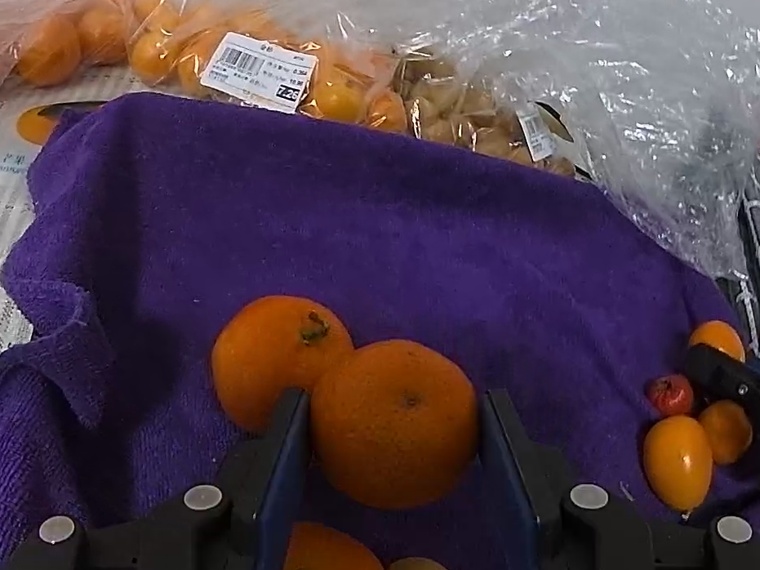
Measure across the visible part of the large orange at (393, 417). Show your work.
True size ≈ 4.0 cm
Opposite edges: (387, 340), (401, 508)
Size in the image = √((401 − 387)² + (508 − 340)²) = 169 px
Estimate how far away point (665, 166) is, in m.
0.302
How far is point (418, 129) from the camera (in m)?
0.290
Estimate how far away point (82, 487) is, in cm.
9.8
